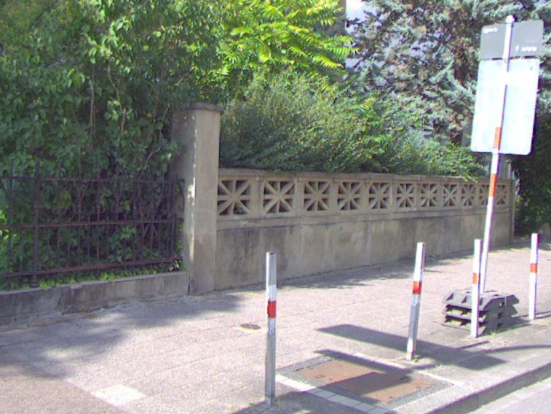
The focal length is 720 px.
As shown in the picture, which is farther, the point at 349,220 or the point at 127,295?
the point at 349,220

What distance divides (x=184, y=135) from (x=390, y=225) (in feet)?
16.4

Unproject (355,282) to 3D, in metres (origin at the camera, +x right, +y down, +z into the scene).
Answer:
(0.97, 0.91, 9.48)

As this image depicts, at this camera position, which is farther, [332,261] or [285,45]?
[285,45]

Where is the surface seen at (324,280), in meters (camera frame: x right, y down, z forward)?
(0.59, 0.89, 9.42)

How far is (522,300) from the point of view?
924 centimetres

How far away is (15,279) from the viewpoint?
6172 millimetres

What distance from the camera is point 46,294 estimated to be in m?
6.28

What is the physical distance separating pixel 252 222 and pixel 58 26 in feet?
10.9

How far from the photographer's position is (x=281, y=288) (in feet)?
28.8

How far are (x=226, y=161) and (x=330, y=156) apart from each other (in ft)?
6.45

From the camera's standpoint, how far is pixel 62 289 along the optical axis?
6.41 metres

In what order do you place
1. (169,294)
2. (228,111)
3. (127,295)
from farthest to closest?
(228,111), (169,294), (127,295)

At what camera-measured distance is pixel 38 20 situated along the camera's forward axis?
8.09 metres

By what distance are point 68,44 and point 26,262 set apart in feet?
7.75

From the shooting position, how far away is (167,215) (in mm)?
7764

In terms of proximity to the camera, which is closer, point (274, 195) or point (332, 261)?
point (274, 195)

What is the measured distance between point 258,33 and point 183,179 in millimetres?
3783

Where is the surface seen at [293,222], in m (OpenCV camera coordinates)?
(0.22, 0.19, 9.56)

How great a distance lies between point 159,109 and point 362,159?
3999mm

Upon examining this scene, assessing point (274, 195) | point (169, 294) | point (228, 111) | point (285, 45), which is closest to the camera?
point (169, 294)

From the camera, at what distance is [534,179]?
1898 centimetres

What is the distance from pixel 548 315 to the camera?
8250mm
